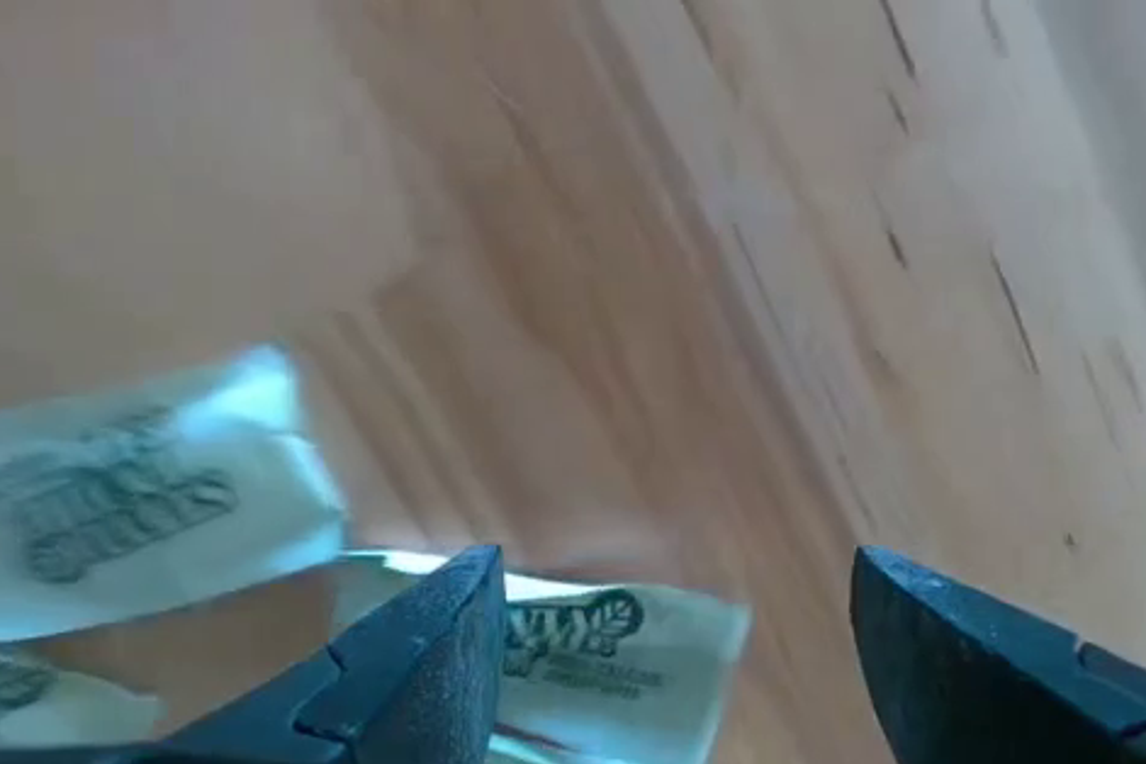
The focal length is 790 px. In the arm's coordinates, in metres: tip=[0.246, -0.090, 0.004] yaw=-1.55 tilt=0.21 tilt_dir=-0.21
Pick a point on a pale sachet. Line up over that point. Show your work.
Pale sachet: at (96, 509)
Where the gripper would land: (674, 541)
Offset right in the picture ≈ -0.087 m
Offset up in the picture ≈ 0.007 m
Picture right, in the arm's axes = (cos(yaw), sin(yaw)) = (cos(-1.55), sin(-1.55)) = (0.021, -1.000)
Picture up, in the arm's axes = (-sin(yaw), cos(yaw)) = (1.000, 0.021)
Move = offset right × picture right + offset up × picture up = -0.087 × (0.021, -1.000) + 0.007 × (1.000, 0.021) = (0.005, 0.087) m
New position = tip + move = (0.246, -0.090) + (0.005, 0.087) = (0.251, -0.003) m
Length of the move = √(0.005² + 0.087²) = 0.087 m
Lined up to begin with (within 0.02 m)? 0.087 ≥ 0.02, so no
